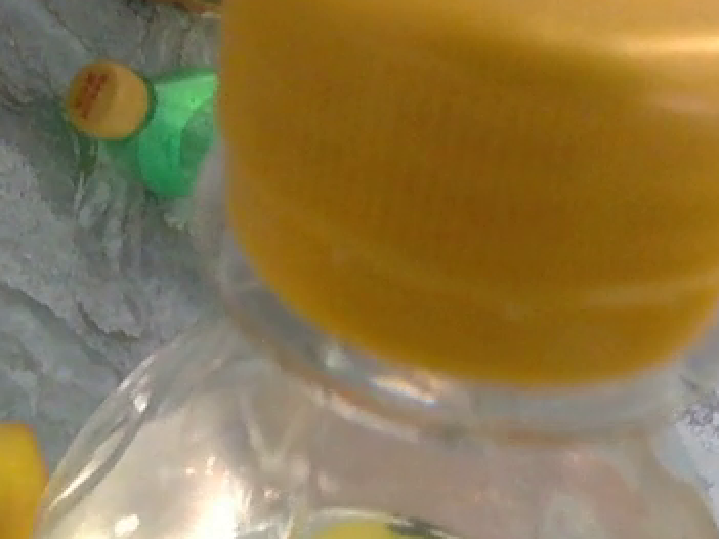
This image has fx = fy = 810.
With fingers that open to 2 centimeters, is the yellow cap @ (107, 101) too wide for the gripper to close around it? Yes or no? Yes
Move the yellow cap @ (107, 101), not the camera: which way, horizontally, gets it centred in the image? Right
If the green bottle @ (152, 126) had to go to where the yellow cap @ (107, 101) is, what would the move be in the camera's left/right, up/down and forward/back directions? 1.1 centimeters left; 0.9 centimeters up; 2.2 centimeters back
